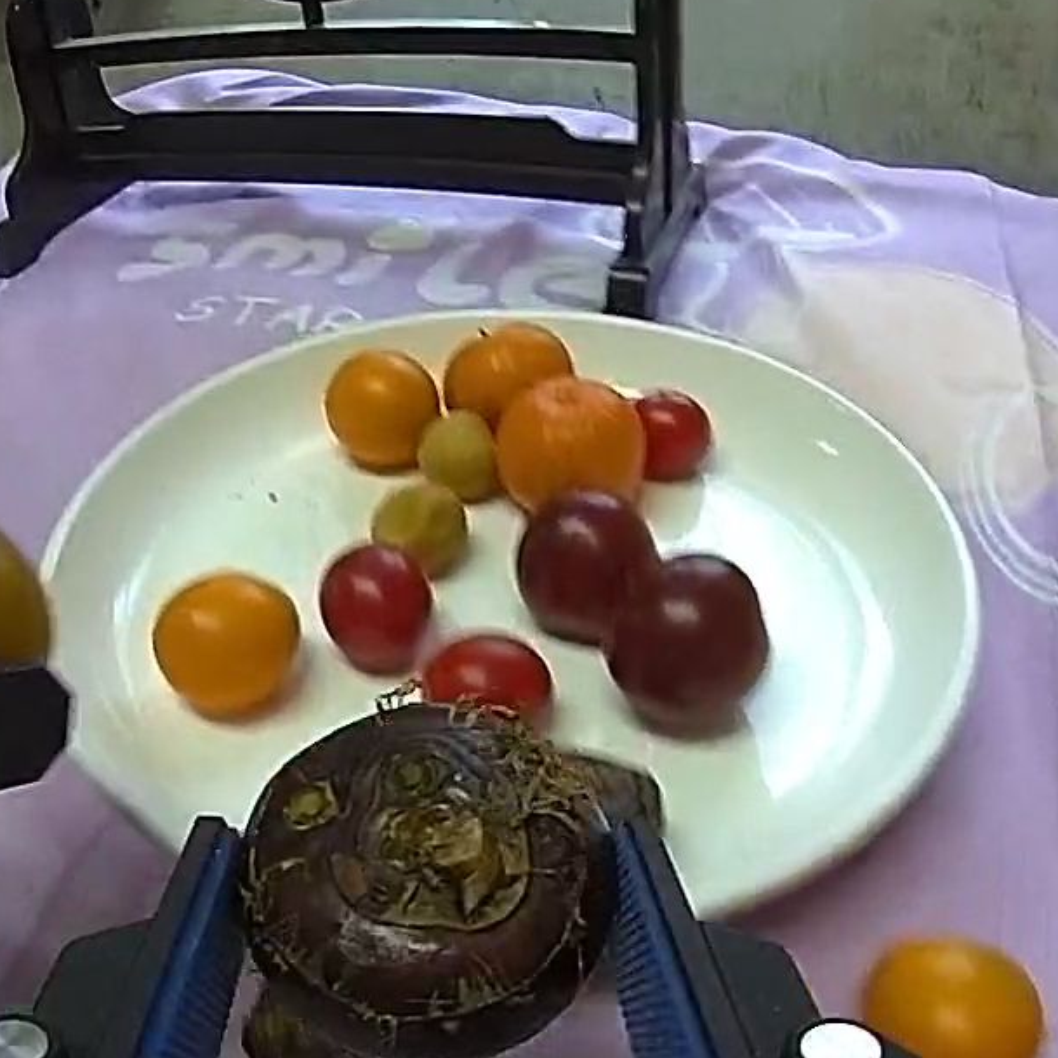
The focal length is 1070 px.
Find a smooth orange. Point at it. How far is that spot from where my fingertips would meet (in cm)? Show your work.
Where the fingertips would meet: pixel (436, 870), depth ≈ 12.9 cm
Smooth orange: pixel (379, 400), depth ≈ 34.4 cm
Forward = object depth - fingertip depth = 34.4 - 12.9 = 21.5 cm
Right of the fingertips ≈ -1.7 cm
Down from the fingertips ≈ -9.3 cm
Total distance = sqrt(forward^2 + right^2 + down^2) = sqrt(21.5^2 + (-1.7)^2 + (-9.3)^2) = 23.5 cm
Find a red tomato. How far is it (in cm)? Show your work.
Pixel: (379, 595)
Edge pixels: (375, 544), (375, 674)
Span in the image = 674 - 544 = 130 px
Real span ≈ 3.4 cm
Depth = focal length * real span / span in the image = 1070 * 3.4 / 130 = 28.0 cm
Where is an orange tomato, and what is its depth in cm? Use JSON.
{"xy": [958, 1003], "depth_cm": 17.5}
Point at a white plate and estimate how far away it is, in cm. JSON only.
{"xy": [833, 516], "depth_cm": 31.1}
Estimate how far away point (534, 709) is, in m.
0.250
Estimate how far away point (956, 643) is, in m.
0.243
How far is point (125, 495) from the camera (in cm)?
32.3
